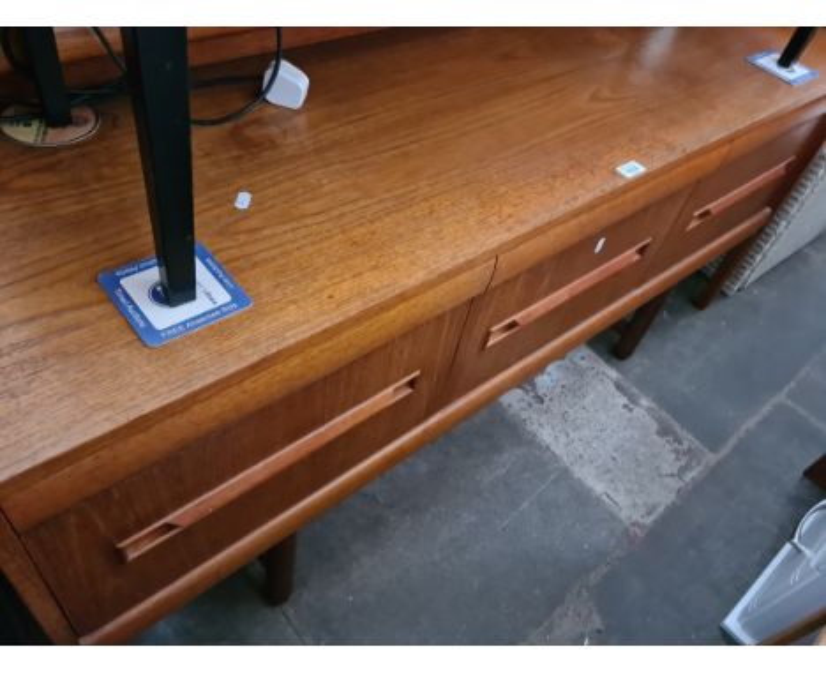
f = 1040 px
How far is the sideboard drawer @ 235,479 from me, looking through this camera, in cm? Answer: Around 79.6 cm
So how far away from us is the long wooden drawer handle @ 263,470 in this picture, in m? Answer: Around 0.812 m
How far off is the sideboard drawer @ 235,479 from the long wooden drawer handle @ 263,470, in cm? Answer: Around 2.5 cm
